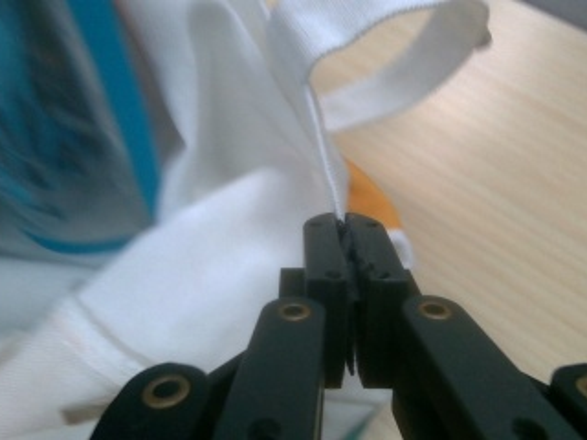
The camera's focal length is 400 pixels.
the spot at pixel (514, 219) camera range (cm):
22.4
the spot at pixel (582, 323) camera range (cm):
19.5
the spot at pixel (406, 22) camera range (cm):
31.6
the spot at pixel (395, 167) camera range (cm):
23.4
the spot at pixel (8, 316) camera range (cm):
17.8
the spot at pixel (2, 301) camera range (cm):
18.0
